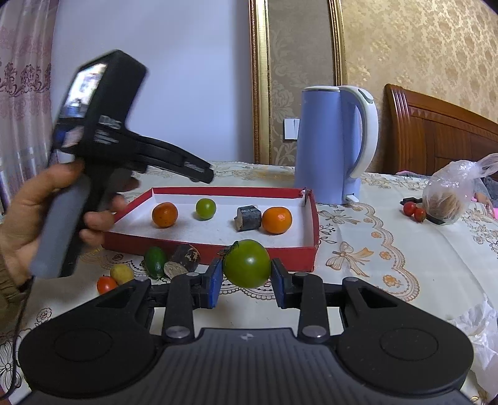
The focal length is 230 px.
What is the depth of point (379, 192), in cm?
49.4
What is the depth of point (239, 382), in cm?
3.9
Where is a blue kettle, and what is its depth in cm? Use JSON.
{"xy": [338, 134], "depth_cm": 39.3}
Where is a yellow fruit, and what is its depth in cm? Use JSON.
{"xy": [121, 273], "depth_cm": 23.1}
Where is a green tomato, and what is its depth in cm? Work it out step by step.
Location: (246, 264)
Edge pixels: (232, 283), (264, 247)
Size in the image = sqrt((264 - 232)**2 + (283 - 247)**2) = 48 px
Actual size ~ 2.9 cm
Depth = focal length * actual size / size in the image = 230 * 2.9 / 48 = 13.9 cm
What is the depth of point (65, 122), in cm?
12.8
